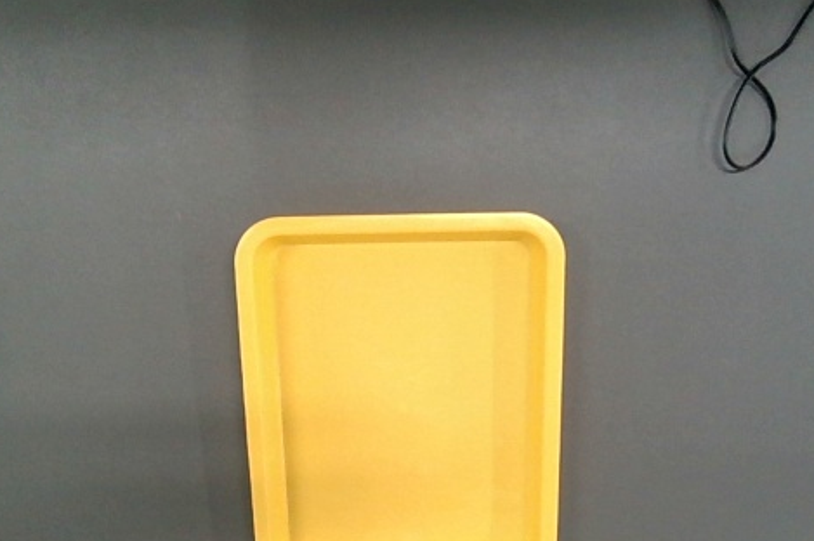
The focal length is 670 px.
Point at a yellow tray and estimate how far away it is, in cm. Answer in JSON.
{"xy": [401, 333], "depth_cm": 57.8}
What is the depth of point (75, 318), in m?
0.584
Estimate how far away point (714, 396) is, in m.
0.587
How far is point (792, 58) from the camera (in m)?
0.530
